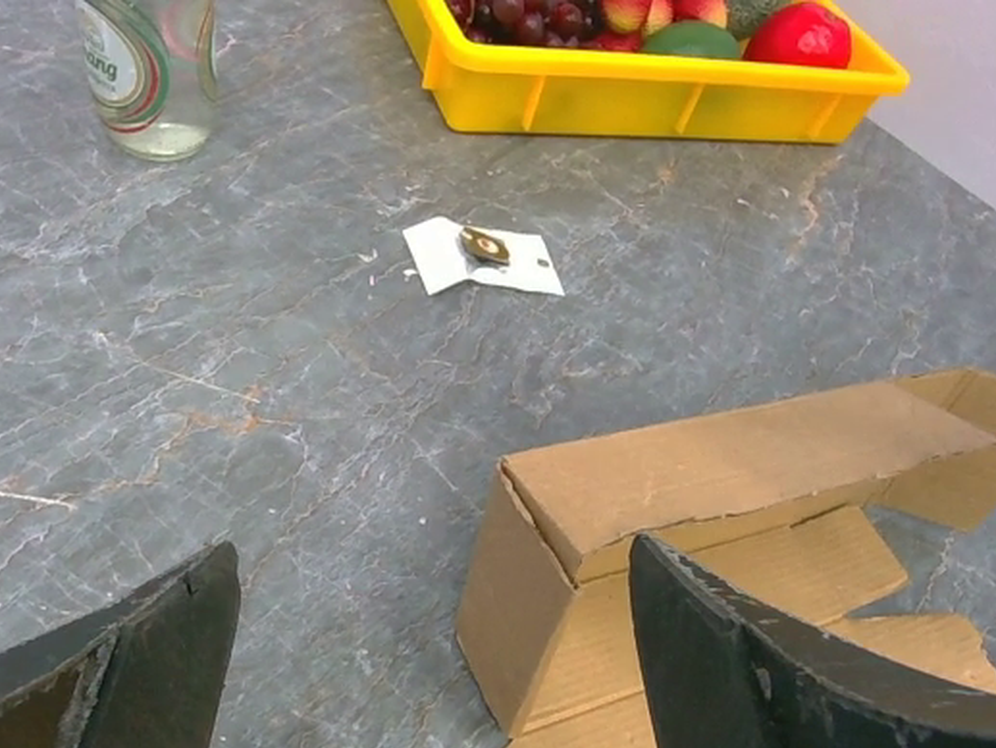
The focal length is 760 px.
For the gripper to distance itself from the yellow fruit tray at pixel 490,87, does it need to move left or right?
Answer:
left
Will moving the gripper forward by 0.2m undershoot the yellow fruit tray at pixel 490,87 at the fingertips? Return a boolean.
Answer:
true
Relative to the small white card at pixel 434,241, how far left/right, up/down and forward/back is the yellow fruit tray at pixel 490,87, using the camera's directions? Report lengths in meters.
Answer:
0.034m right, 0.112m up and 0.051m forward
